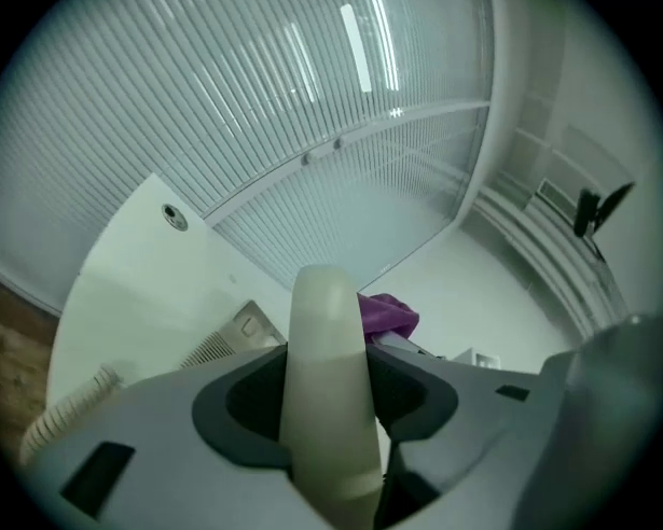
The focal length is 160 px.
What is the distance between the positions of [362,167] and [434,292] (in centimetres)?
121.4

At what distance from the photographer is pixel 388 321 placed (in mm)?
173

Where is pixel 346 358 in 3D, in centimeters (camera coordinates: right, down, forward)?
(0.8, 5.1, 8.1)

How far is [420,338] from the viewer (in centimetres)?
112.8

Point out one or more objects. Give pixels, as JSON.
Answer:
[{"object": "pale coiled cord", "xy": [69, 413]}]

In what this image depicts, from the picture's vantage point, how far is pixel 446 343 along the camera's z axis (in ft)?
3.55

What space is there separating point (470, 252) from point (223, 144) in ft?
6.59

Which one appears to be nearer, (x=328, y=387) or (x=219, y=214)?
(x=328, y=387)

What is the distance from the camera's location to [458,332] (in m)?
1.10

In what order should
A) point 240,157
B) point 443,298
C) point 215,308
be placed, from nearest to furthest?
point 215,308 → point 240,157 → point 443,298

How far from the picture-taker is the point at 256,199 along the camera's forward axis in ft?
1.40

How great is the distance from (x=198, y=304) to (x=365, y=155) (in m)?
0.63

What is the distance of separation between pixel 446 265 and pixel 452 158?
944 mm

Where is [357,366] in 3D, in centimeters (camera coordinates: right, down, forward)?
(1.4, 5.6, 8.0)

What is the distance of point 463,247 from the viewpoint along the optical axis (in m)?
1.42

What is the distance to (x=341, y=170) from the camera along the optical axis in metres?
0.51

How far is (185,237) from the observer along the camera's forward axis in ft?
0.82

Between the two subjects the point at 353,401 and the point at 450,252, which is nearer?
the point at 353,401
